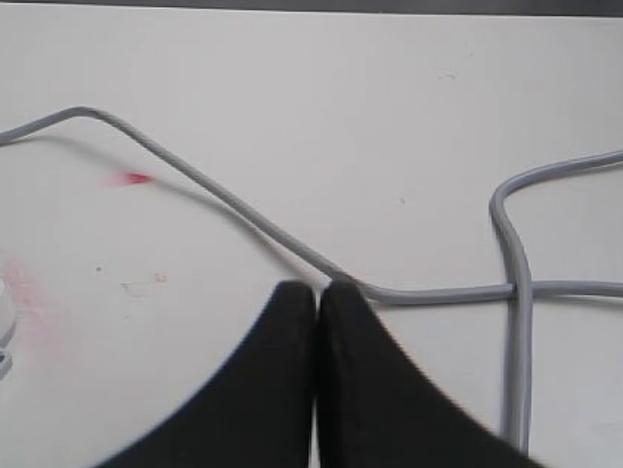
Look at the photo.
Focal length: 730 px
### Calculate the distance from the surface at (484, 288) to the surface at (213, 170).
Looks like 188 millimetres.

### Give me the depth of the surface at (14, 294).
Approximately 378 millimetres.

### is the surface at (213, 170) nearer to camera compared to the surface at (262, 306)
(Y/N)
N

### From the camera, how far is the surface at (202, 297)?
Estimated at 372 millimetres.

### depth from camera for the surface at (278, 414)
It's roughly 78 millimetres from the lens.

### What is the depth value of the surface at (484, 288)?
Approximately 367 millimetres.

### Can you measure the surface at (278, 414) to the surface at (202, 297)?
Straight line: 299 millimetres.

